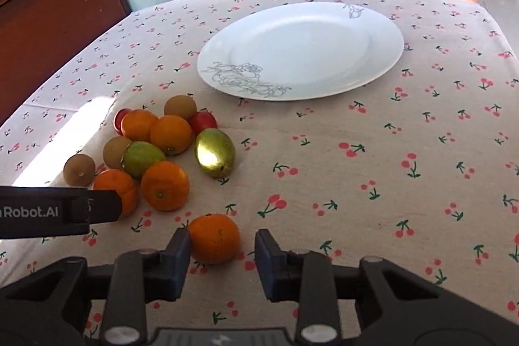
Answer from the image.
Set the gripper width for the orange located at <165, 181>: how wide is it?
Answer:
32 mm
the depth at the orange located at <165, 181>?
Answer:
209 mm
How far is the orange located at <165, 181> away from the white plate located at <295, 51>?
Answer:
197 mm
